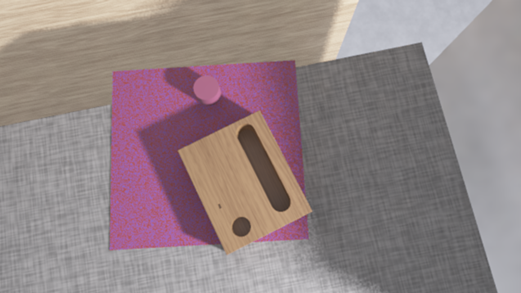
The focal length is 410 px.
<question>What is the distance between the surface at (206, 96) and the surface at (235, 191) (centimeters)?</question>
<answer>19.6cm</answer>
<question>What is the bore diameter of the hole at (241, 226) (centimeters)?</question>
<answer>3.6cm</answer>
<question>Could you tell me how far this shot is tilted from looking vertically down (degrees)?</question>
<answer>11 degrees</answer>
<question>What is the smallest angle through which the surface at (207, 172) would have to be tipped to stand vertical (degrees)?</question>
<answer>90 degrees</answer>
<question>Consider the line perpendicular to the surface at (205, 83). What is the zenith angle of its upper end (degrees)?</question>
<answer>0 degrees</answer>
